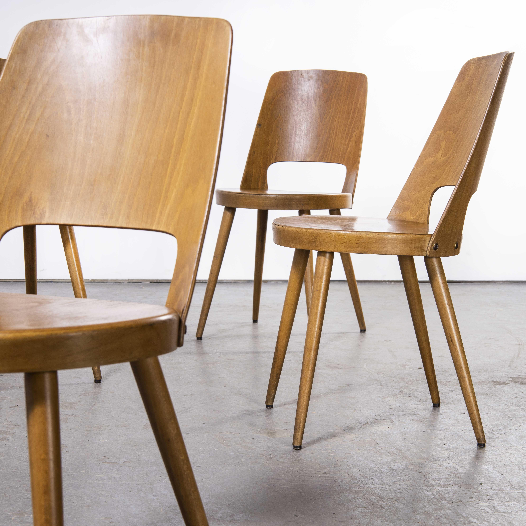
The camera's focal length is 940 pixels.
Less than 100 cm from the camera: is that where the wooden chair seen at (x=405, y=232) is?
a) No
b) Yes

a

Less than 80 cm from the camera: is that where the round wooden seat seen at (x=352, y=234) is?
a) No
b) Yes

a

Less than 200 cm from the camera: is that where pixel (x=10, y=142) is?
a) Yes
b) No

a

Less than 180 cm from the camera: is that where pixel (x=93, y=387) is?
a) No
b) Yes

a

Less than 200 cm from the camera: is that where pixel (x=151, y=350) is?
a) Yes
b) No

a

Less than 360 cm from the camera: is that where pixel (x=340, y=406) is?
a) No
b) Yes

b

